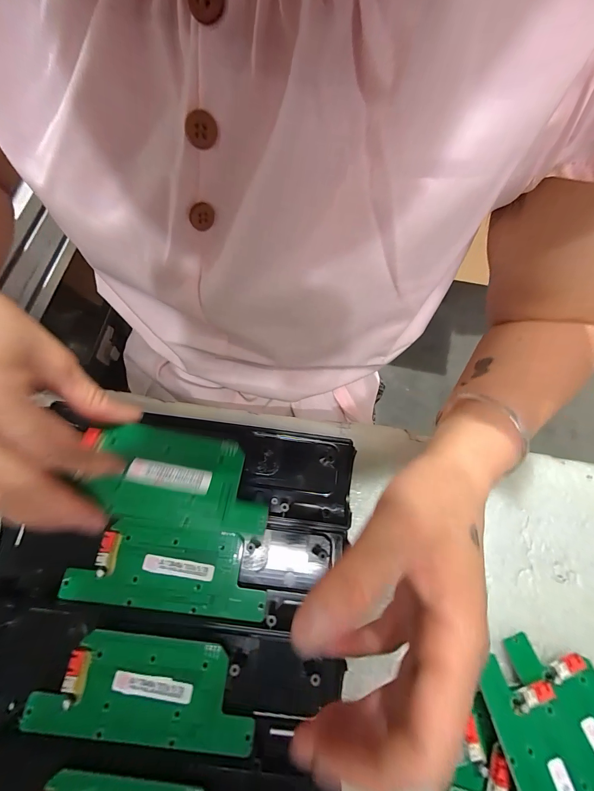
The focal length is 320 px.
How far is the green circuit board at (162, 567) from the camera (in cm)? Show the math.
Opposite edges: (65, 571), (267, 596)
Actual span: about 14.3 cm
Span in pixels = sqrt((267 - 65)^2 + (596 - 571)^2) = 204 px
Depth = focal length * actual span / span in pixels = 320 * 14.3 / 204 = 22.4 cm
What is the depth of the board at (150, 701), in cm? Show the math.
Opposite edges: (27, 698), (253, 726)
Actual span: about 14.2 cm
Span in pixels = sqrt((253 - 27)^2 + (726 - 698)^2) = 228 px
Depth = focal length * actual span / span in pixels = 320 * 14.2 / 228 = 19.9 cm
